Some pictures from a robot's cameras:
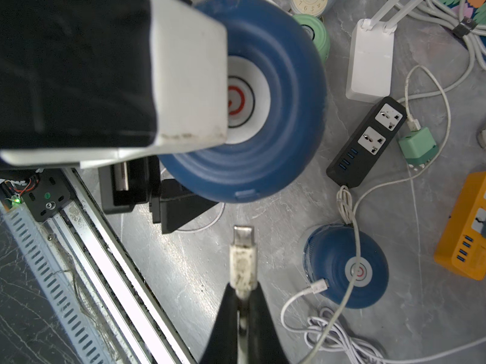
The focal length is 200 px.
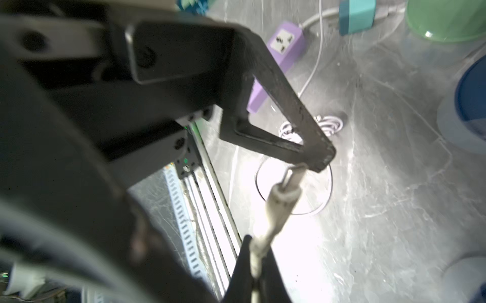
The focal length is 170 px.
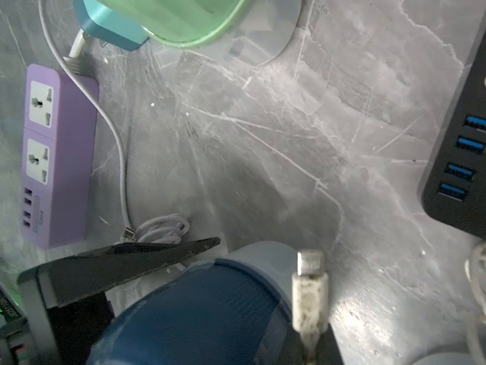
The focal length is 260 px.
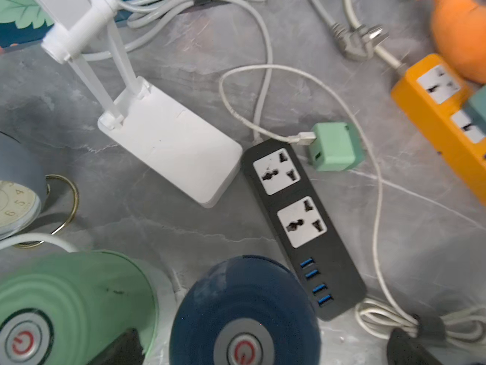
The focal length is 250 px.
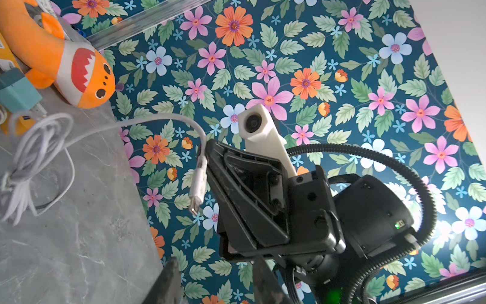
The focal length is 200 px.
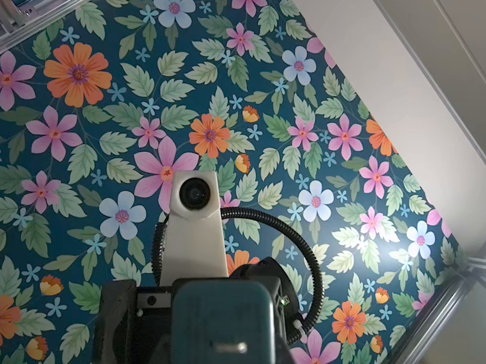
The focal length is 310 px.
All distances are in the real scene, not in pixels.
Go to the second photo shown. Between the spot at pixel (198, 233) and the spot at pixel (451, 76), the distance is 45.9 centimetres.
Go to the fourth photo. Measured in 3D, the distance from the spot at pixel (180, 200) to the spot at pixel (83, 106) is 15.3 centimetres.
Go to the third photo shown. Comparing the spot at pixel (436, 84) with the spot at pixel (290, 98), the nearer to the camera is the spot at pixel (436, 84).
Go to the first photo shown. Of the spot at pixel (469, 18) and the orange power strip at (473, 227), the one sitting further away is the spot at pixel (469, 18).
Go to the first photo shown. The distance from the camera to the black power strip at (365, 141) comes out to 33.5 centimetres.
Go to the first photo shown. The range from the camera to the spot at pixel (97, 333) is 32.3 centimetres.
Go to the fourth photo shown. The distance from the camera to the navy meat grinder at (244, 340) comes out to 11.6 centimetres.
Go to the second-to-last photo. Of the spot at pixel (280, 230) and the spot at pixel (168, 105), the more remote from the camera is the spot at pixel (168, 105).
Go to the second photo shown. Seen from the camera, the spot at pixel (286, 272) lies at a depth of 26.5 centimetres.
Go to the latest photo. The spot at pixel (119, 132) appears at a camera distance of 60.4 centimetres.
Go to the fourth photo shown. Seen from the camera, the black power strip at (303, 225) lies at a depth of 21.3 centimetres.
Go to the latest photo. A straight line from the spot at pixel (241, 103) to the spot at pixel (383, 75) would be 44.5 centimetres long.
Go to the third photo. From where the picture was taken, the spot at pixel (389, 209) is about 14.7 centimetres away.
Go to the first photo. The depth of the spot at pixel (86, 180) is 36.0 centimetres.
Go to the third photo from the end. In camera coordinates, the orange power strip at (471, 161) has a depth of 22.5 centimetres.
